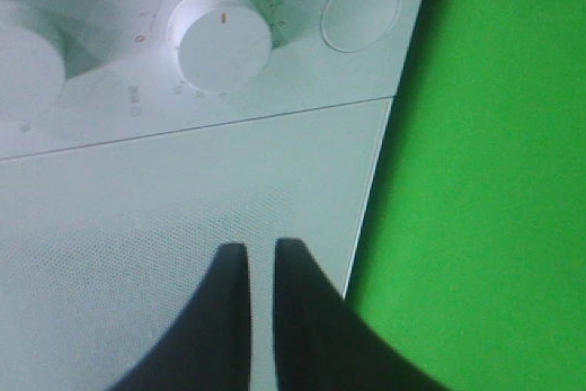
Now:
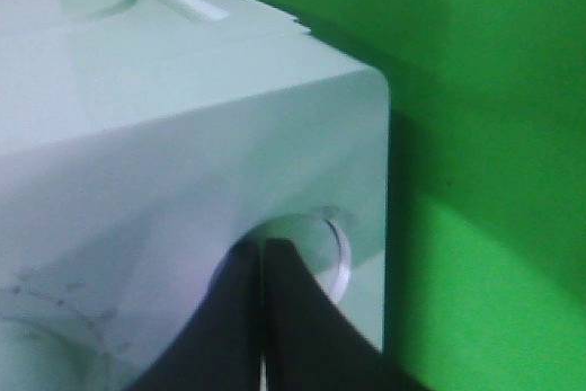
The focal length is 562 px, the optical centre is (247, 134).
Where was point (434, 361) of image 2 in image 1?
[438, 74]
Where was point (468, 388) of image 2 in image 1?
[454, 83]
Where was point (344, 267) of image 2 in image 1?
[401, 11]
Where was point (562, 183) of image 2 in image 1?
out of view
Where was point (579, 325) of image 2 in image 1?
[515, 30]
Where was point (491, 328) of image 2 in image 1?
[473, 45]
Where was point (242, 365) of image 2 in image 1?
on the gripper
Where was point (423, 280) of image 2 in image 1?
[442, 28]
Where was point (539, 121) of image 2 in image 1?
out of view
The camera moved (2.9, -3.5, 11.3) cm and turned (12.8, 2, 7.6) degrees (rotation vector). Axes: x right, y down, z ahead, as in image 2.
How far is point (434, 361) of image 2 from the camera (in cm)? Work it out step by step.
Same point in image 1: (438, 74)
Lens distortion: small
Corrected for the turn = (438, 74) rotated by (-12.8, -2, -7.6) degrees = (415, 176)
Disparity in y = 176 − 361 = -185 px
Pixels from centre = 176 − 134 = 42 px
Depth = (focal length × move down − pixels from centre × move ahead) / disparity = (562 × (-3.5) − 42 × 11.3) / (-185) = (-1967 − 474.6) / (-185) = -2441.6 / (-185) = 13.2 cm
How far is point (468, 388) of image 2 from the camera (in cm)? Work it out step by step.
Same point in image 1: (454, 83)
Lens distortion: small
Corrected for the turn = (454, 83) rotated by (-12.8, -2, -7.6) degrees = (432, 183)
Disparity in y = 183 − 388 = -205 px
Pixels from centre = 183 − 134 = 49 px
Depth = (focal length × move down − pixels from centre × move ahead) / disparity = (562 × (-3.5) − 49 × 11.3) / (-205) = (-1967 − 553.7) / (-205) = -2520.7 / (-205) = 12.3 cm
